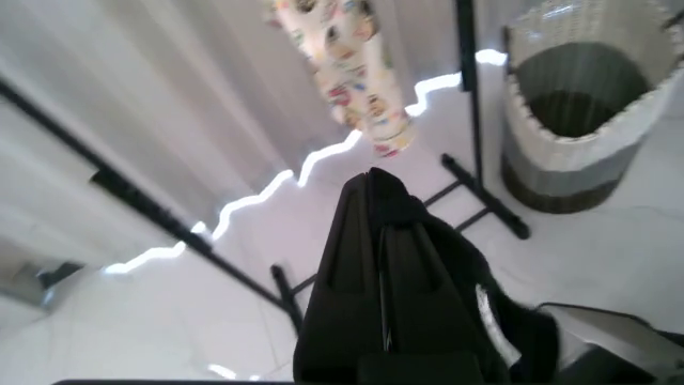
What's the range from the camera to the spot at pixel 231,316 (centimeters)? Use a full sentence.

From the lens, the spot at pixel 231,316 is about 116.0 cm away.

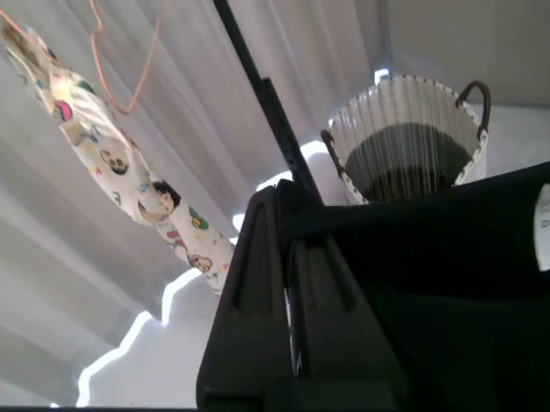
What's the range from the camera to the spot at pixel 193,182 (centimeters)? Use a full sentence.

From the lens, the spot at pixel 193,182 is about 131.5 cm away.

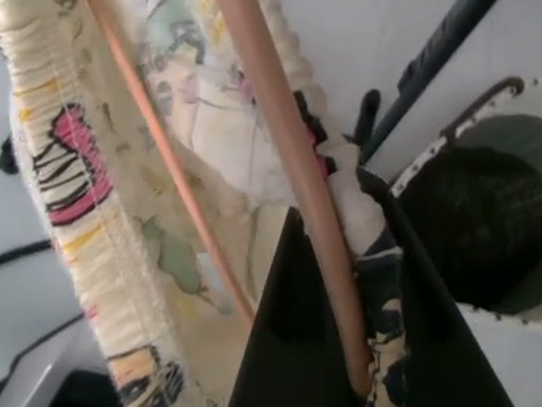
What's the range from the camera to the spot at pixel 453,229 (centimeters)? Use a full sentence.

From the lens, the spot at pixel 453,229 is about 111.3 cm away.

